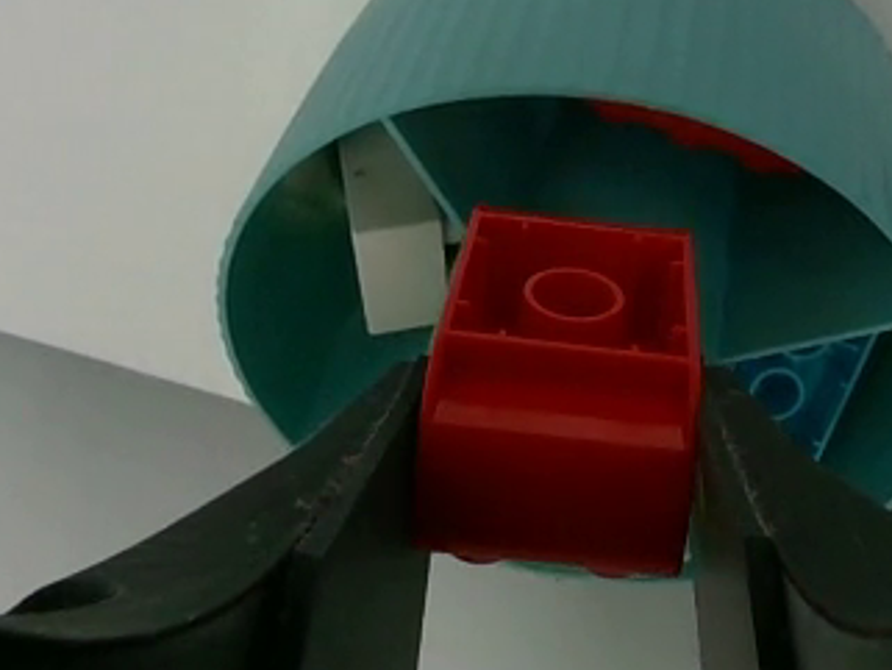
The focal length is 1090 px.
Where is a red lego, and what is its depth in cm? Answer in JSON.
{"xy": [559, 404], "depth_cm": 13.1}
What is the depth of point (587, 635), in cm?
47.5
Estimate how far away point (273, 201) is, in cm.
20.8
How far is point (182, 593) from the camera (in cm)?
7.3
